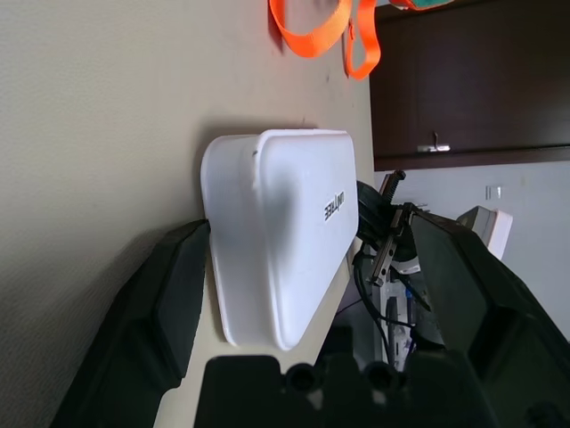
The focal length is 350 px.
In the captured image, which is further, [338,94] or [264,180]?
[338,94]

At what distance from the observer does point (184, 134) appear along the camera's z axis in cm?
12.8

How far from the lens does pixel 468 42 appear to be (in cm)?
178.9

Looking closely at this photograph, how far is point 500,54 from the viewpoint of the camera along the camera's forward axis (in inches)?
68.97

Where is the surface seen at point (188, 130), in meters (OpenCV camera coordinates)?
(-0.036, -0.031, 0.130)

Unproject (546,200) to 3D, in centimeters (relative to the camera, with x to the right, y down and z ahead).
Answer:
(136.4, -8.1, 183.1)

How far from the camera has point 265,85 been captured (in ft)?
0.654

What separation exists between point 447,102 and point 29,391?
83.47 inches

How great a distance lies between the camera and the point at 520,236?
75.23 inches

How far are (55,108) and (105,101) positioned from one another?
0.051ft

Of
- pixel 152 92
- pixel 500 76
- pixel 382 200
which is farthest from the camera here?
pixel 500 76

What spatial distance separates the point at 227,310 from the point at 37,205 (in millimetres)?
84

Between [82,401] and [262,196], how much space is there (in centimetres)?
8.1

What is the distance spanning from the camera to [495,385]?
0.076 m

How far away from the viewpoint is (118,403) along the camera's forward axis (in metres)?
0.070

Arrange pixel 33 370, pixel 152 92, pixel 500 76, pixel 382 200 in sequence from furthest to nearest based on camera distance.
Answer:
pixel 500 76
pixel 382 200
pixel 152 92
pixel 33 370

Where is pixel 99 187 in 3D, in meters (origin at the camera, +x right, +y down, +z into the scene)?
(-0.050, -0.007, 0.093)

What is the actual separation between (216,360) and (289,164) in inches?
3.70

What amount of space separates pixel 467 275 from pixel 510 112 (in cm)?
209.6

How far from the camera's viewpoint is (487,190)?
75.79 inches

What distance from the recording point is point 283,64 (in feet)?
0.745

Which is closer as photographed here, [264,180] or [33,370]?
[33,370]

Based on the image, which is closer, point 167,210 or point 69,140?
point 69,140
